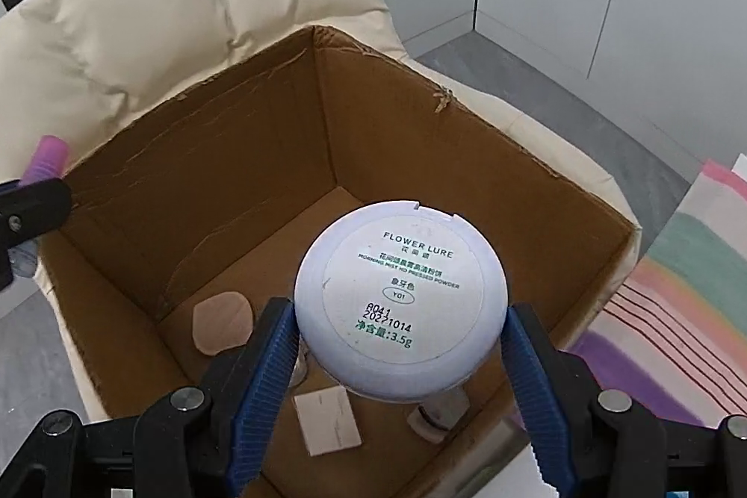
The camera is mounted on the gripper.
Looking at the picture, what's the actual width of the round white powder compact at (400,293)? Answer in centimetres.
5.4 centimetres
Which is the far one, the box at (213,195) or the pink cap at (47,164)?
the box
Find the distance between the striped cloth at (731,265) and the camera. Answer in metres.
0.402 metres
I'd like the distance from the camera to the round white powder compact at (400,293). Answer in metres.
0.113 metres
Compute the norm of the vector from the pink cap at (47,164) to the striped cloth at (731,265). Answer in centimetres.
58.0 centimetres
